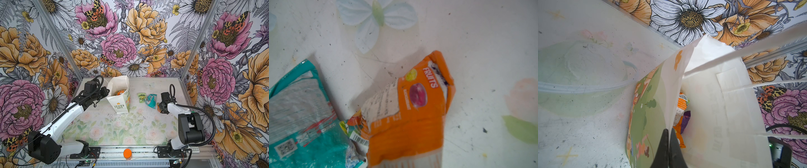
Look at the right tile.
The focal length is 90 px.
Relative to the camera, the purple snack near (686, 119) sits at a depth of 10.3 in.
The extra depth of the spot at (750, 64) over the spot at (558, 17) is 17.2 in.
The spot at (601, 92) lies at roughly 10.3 in from the camera.
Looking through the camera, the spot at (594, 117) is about 9.4 in away.
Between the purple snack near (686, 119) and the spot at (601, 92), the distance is 9.6 in.
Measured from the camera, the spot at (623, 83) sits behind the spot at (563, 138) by 4.0 in.
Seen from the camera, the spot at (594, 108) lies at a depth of 9.6 in.
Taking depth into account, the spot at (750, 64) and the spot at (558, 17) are 38.9 in apart.
